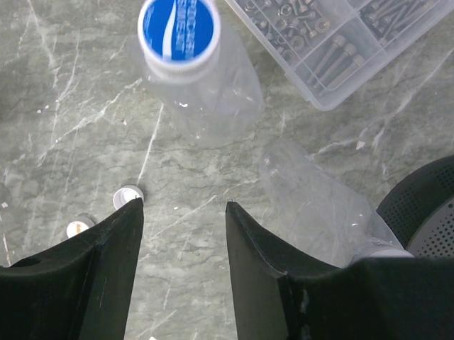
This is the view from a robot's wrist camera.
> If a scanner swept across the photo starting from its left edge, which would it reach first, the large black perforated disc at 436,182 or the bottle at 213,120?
the bottle
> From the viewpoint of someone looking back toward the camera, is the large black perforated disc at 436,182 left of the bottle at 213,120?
yes
